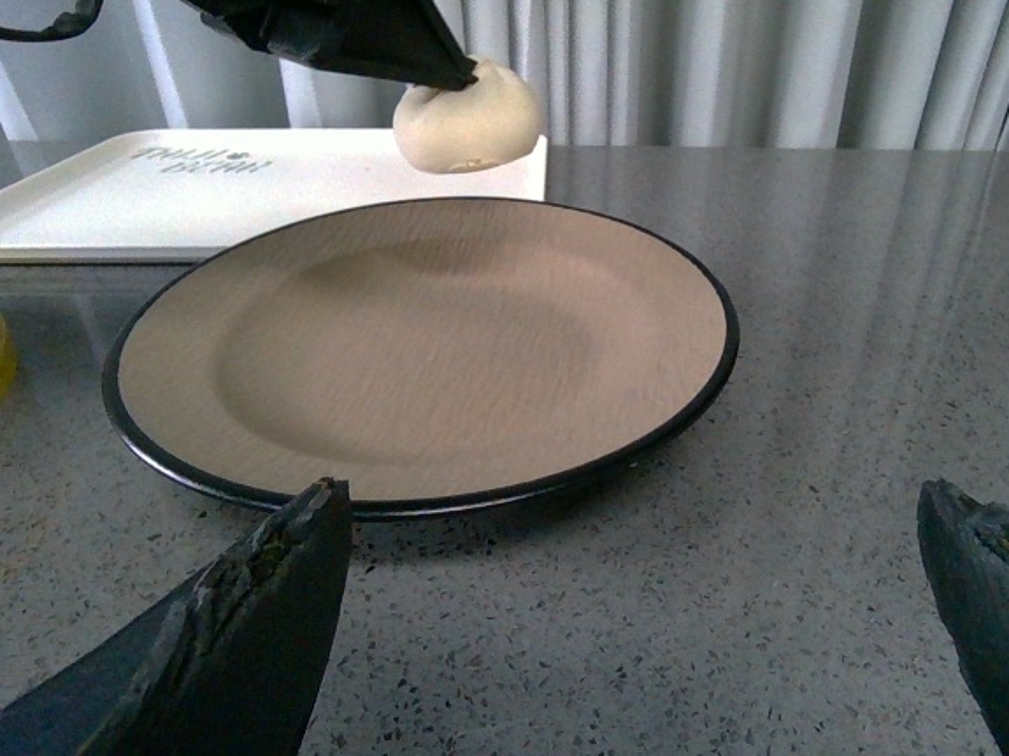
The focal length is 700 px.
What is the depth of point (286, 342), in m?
0.29
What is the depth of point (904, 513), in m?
0.24
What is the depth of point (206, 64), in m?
0.64
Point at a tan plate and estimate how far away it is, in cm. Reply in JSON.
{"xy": [450, 353], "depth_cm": 29.7}
